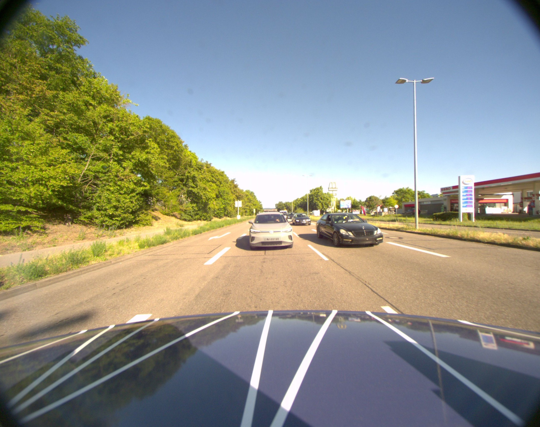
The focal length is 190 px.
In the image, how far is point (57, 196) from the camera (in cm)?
932

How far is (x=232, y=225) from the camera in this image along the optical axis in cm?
2641

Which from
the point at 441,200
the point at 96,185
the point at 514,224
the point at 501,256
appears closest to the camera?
the point at 501,256

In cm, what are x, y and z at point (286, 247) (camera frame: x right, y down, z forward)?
(64, 135, 802)

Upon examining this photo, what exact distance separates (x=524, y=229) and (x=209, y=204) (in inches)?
1369

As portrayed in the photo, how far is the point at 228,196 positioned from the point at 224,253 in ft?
109

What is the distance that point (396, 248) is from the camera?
26.6 ft

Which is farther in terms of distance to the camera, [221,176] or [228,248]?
[221,176]

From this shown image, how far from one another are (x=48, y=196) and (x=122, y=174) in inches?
177

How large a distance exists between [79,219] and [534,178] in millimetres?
48519

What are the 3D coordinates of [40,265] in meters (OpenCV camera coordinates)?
(-6.89, 1.48, 5.67)

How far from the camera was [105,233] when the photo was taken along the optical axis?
1171 centimetres

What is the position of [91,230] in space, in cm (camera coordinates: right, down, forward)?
(-1118, 92, 1179)

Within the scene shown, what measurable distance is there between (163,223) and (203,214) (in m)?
8.85

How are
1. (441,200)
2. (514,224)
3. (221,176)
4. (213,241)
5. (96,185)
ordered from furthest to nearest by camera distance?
(441,200), (221,176), (514,224), (96,185), (213,241)

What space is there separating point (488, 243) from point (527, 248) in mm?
1253

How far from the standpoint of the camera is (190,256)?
8.07m

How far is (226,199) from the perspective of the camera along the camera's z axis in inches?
1556

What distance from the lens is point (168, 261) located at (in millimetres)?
7233

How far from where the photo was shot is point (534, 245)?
272 inches

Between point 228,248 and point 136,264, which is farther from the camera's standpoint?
point 228,248

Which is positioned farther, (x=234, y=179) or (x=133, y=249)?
(x=234, y=179)

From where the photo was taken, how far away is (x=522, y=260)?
602 centimetres
